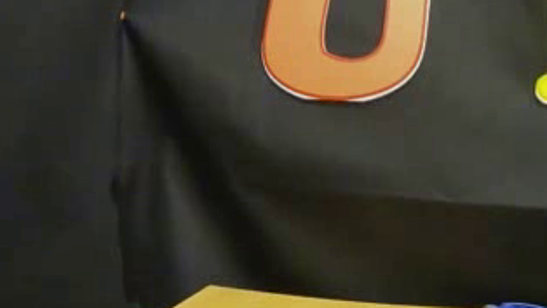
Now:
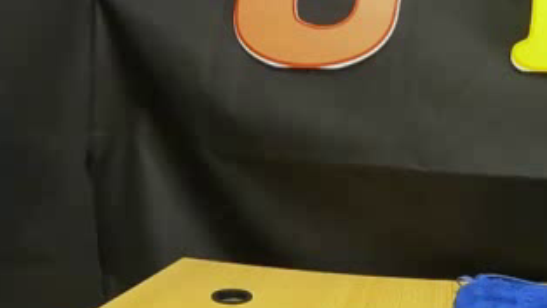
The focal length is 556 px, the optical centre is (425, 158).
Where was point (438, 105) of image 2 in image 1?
[464, 137]
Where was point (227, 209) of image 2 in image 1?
[254, 239]
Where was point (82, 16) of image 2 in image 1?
[109, 43]
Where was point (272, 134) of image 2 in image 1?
[300, 165]
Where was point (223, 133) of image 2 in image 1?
[251, 162]
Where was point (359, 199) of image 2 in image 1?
[386, 229]
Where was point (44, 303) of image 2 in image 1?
out of view
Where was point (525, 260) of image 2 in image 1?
out of view
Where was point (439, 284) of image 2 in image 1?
out of view
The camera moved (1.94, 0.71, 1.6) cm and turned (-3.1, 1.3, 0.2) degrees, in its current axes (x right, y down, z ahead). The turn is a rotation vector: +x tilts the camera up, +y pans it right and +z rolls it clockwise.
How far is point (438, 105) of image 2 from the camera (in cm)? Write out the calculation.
Same point in image 1: (464, 137)
Lens distortion: too large to triangulate
Depth: about 78.7 cm
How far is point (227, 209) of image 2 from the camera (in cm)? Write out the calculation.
Same point in image 1: (254, 239)
Lens distortion: too large to triangulate
Depth: about 84.7 cm
